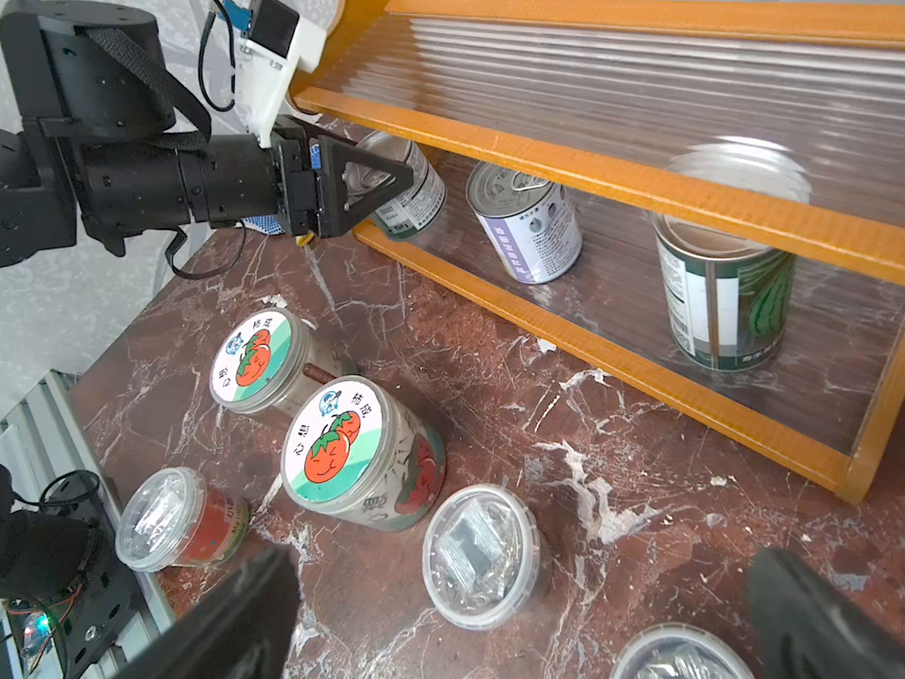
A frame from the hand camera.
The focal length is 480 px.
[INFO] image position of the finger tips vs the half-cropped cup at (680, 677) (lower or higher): higher
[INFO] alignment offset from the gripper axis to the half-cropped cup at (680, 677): 7.2 centimetres to the right; 15.5 centimetres down
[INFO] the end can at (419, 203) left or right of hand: left
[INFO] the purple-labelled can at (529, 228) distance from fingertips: 28.4 centimetres
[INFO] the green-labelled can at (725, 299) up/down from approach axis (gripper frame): 2.8 centimetres down
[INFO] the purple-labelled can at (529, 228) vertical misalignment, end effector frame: 3.3 centimetres down
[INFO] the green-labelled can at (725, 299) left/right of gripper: right
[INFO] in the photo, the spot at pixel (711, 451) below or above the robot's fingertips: above
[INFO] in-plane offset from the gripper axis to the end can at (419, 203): 9.2 centimetres to the left; 3.5 centimetres down
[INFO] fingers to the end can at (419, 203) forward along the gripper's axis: 34.7 centimetres
